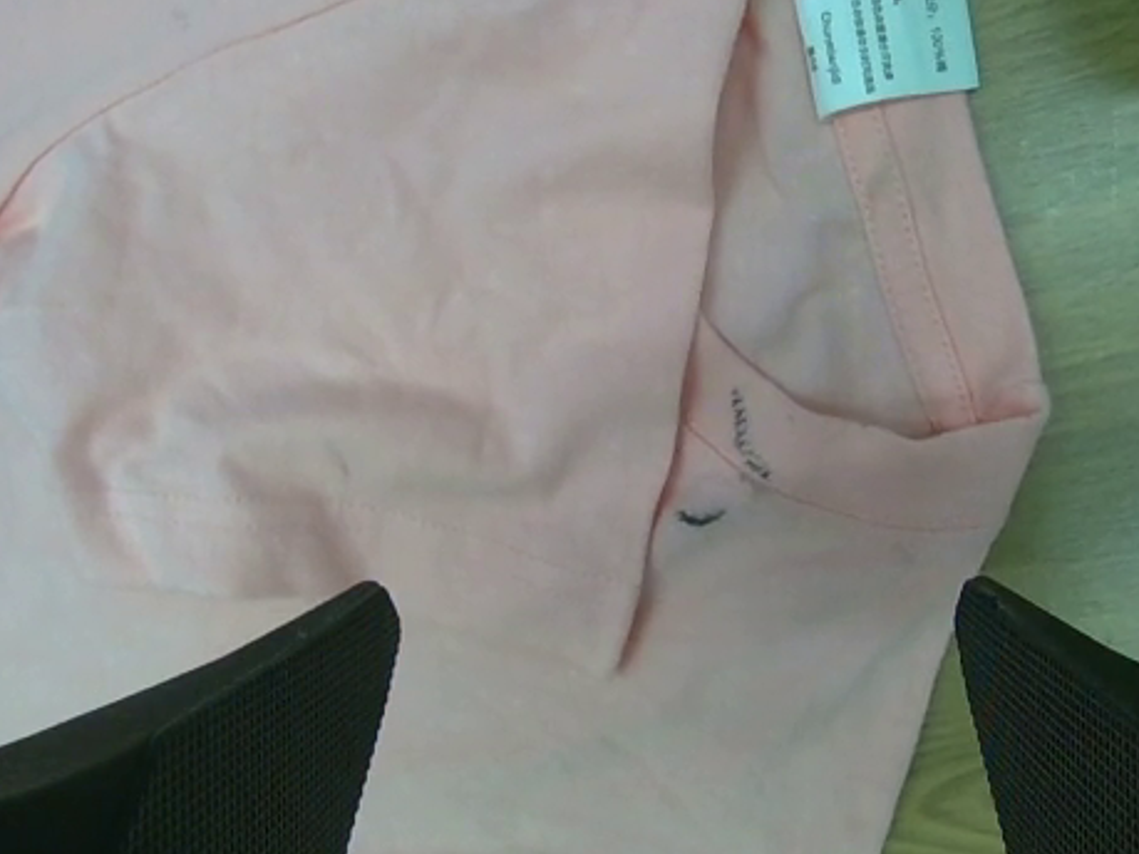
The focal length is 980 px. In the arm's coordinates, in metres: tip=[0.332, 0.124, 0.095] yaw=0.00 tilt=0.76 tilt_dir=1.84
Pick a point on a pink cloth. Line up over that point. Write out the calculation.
Pink cloth: pixel (413, 237)
Where the gripper would land: (767, 513)
Error right in the picture ≈ -0.085 m
Error up in the picture ≈ 0.065 m
Picture right, in the arm's axes = (cos(yaw), sin(yaw)) = (cos(0.00), sin(0.00)) = (1.000, 0.000)
Picture up, in the arm's axes = (-sin(yaw), cos(yaw)) = (0.000, 1.000)
Move = error right × picture right + error up × picture up = -0.085 × (1.000, 0.000) + 0.065 × (0.000, 1.000) = (-0.085, 0.065) m
Target = tip + move = (0.332, 0.124) + (-0.085, 0.065) = (0.247, 0.189) m
Distance to move = √((-0.085)² + 0.065²) = 0.107 m
Already lined up (within 0.02 m)? 0.107 ≥ 0.02, so no
